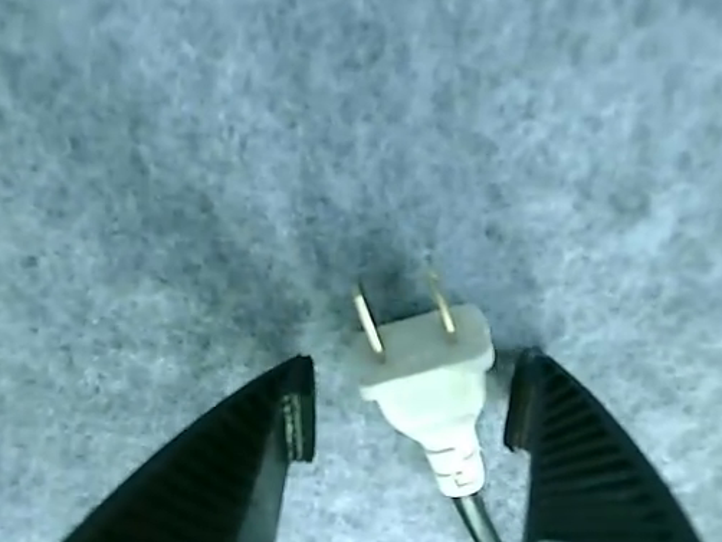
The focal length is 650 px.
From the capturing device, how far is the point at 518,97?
0.095 m

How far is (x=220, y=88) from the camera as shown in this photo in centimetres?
9.9

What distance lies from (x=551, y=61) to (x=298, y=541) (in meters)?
0.111

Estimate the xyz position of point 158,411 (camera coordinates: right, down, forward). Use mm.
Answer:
(-40, 28, 130)

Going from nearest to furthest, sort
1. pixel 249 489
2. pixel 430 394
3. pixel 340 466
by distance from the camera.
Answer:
pixel 249 489
pixel 430 394
pixel 340 466

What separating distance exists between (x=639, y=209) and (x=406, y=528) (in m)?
0.082

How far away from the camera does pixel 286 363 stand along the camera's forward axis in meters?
0.118

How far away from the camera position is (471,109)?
3.81 inches

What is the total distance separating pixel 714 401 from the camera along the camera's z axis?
11.7 cm

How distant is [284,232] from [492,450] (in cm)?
6.0

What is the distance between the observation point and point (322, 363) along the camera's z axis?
0.398 feet

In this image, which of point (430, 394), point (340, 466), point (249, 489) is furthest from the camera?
point (340, 466)

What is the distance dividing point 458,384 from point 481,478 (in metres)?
0.028

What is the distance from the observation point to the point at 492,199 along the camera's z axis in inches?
4.06

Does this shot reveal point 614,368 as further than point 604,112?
Yes

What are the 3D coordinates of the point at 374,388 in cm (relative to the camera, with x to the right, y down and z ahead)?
(0.2, 2.0, 11.2)

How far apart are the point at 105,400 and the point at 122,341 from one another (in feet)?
0.050

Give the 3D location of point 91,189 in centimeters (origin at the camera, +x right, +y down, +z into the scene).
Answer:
(-4.5, -1.4, 10.9)

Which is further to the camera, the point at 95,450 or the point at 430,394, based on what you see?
the point at 95,450

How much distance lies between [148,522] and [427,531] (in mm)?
73

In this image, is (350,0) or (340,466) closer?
(350,0)

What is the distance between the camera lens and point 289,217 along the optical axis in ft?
0.355

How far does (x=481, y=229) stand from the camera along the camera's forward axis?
106 millimetres
